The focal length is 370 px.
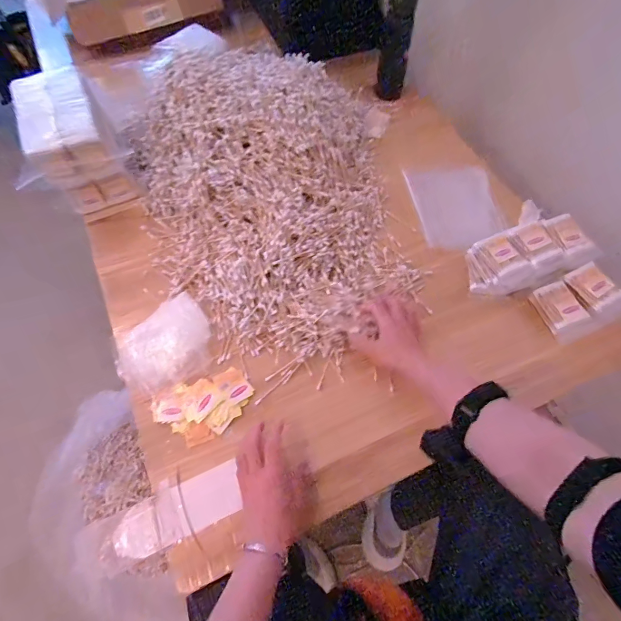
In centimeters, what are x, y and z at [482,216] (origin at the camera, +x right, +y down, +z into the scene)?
(33.3, -18.1, 71.1)

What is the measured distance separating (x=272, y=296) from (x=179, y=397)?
0.667ft

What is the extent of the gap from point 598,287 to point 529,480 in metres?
0.376

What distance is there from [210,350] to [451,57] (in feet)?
2.552

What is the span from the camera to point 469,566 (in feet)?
1.033

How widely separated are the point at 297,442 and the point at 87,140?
56.2 centimetres

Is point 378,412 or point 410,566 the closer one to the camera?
point 410,566

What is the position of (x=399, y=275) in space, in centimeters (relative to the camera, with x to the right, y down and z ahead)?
(15.1, -5.9, 62.6)

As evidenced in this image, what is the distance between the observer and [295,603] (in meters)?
0.340

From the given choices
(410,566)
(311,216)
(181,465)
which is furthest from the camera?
(311,216)

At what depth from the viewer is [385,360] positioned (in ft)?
1.800

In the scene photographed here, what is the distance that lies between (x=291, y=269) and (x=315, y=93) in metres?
0.328

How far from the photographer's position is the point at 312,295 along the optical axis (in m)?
0.588

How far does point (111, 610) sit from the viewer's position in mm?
787

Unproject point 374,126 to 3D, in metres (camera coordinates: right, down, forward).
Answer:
(0.135, -0.386, 0.786)

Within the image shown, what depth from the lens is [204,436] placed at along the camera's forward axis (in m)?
0.520

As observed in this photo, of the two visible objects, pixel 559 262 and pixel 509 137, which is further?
pixel 509 137

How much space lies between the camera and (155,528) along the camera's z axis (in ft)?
1.546

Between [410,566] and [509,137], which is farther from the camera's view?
[509,137]

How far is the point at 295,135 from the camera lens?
2.120 ft

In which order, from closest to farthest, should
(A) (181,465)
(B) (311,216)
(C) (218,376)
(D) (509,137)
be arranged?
(A) (181,465) → (C) (218,376) → (B) (311,216) → (D) (509,137)

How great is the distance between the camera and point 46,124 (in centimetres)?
59.9

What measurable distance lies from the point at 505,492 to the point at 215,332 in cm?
43.5
